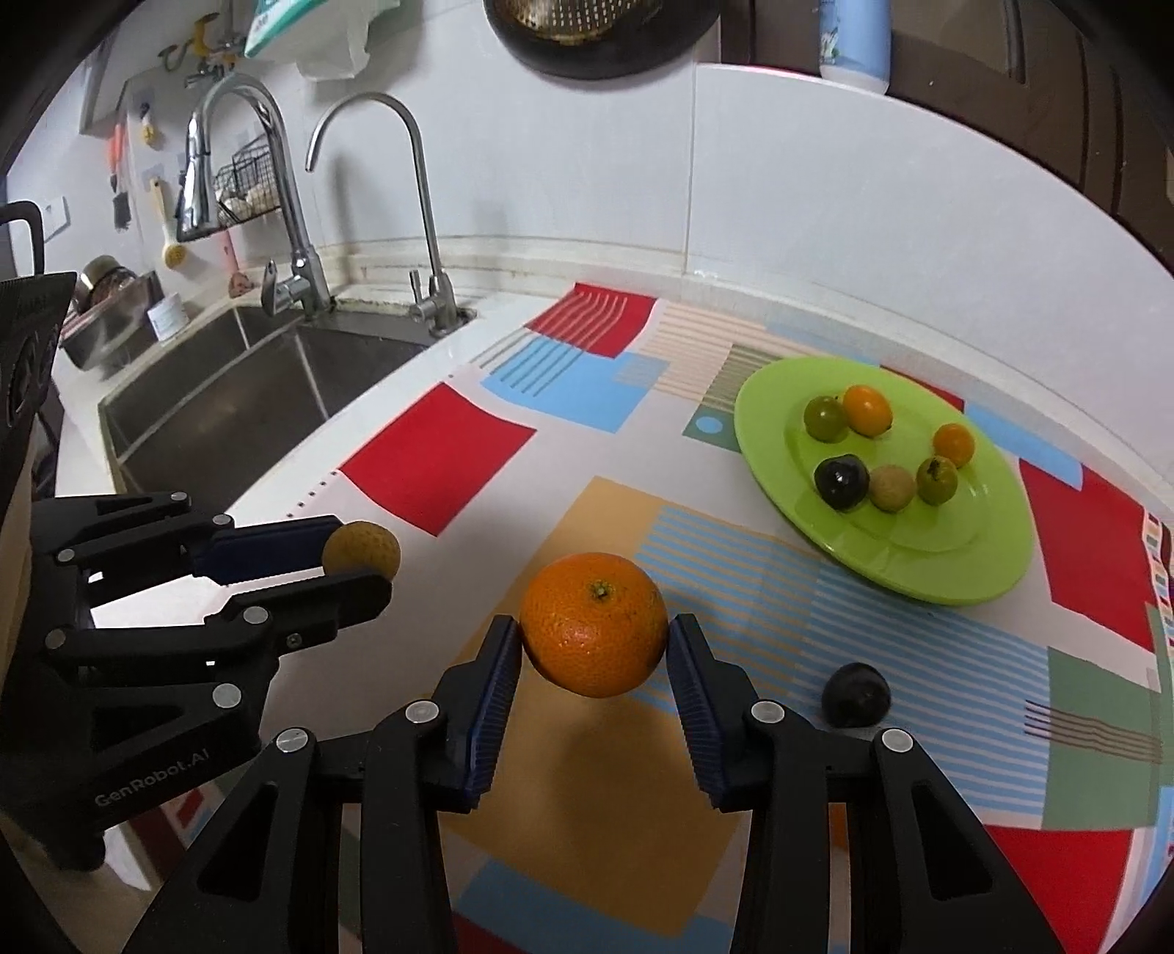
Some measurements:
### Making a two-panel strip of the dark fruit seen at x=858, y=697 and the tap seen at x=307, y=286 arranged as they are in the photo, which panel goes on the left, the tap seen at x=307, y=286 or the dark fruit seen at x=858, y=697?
the tap

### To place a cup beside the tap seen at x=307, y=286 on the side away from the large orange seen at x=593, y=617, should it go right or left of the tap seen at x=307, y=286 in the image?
left

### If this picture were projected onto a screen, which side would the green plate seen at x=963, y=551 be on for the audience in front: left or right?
right

